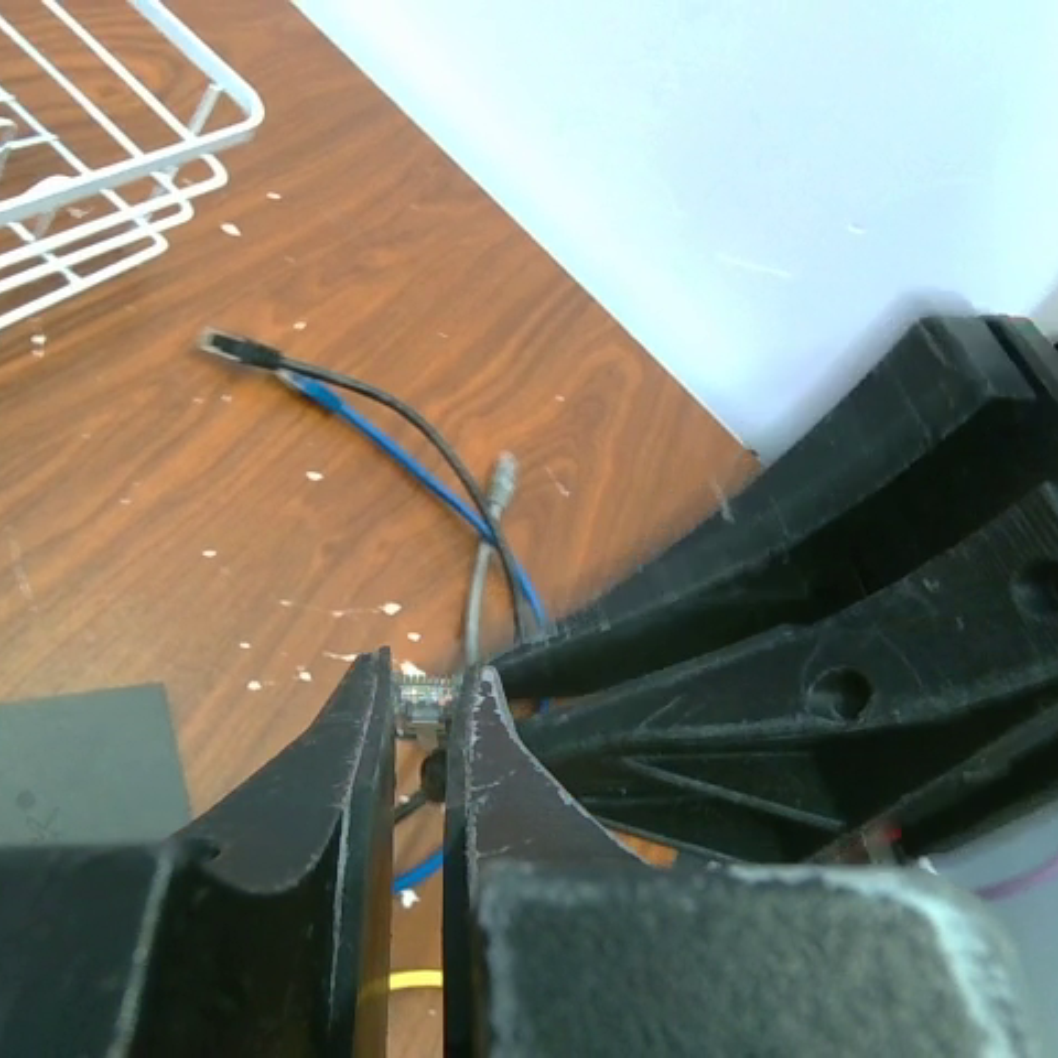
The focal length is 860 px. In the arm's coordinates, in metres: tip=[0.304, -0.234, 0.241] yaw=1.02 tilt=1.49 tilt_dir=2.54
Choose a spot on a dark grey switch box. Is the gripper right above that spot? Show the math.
Dark grey switch box: at (76, 770)
Where the gripper would land: (121, 929)
Offset right in the image ≈ -0.031 m
Offset up in the image ≈ 0.045 m
Image right, in the arm's axes = (cos(yaw), sin(yaw)) = (cos(1.02), sin(1.02)) = (0.523, 0.852)
Image up, in the arm's axes = (-sin(yaw), cos(yaw)) = (-0.852, 0.523)
Move = offset right * image right + offset up * image up = -0.031 * (0.523, 0.852) + 0.045 * (-0.852, 0.523) = (-0.055, -0.003) m
Goal = tip + move = (0.304, -0.234) + (-0.055, -0.003) = (0.249, -0.237) m
Length of the move = sqrt((-0.055)^2 + (-0.003)^2) = 0.055 m
Lined up (within 0.02 m)? 0.055 >= 0.02, so no
